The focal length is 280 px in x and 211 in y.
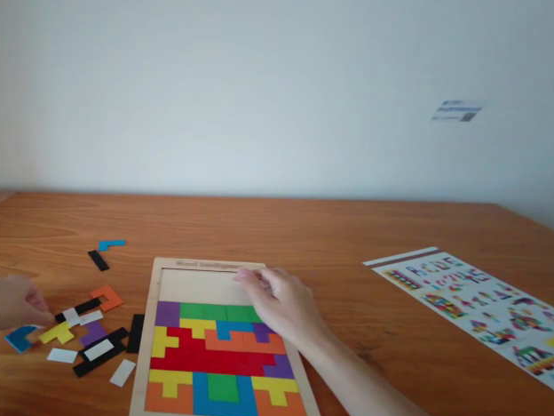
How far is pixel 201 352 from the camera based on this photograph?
0.945 feet

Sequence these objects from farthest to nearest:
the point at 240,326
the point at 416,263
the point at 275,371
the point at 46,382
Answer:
the point at 416,263 → the point at 240,326 → the point at 275,371 → the point at 46,382

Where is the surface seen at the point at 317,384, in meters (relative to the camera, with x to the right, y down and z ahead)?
(0.041, 0.241, 0.305)

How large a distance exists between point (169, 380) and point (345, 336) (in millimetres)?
226

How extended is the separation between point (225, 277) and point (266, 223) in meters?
0.219

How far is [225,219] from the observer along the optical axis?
0.574m

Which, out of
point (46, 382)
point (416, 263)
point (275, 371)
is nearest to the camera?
point (46, 382)

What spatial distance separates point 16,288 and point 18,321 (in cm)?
4.6

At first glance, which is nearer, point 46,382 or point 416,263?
point 46,382

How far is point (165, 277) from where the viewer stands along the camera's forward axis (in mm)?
377

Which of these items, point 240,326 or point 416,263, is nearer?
point 240,326

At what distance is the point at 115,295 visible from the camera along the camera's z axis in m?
0.319

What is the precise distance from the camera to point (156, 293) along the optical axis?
0.343 m

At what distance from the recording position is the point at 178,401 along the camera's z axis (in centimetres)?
23.2

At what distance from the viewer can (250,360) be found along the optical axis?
302mm

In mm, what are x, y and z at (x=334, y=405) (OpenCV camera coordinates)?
(54, 254, 290)

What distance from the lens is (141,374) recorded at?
9.43 inches

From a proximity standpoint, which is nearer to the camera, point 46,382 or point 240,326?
point 46,382

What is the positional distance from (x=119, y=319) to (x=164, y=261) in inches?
5.48

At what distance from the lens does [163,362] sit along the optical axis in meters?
0.260

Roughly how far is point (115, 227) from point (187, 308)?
0.258 metres

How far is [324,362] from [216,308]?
133mm

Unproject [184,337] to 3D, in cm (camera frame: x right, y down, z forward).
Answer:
(-10.0, 20.2, 29.7)
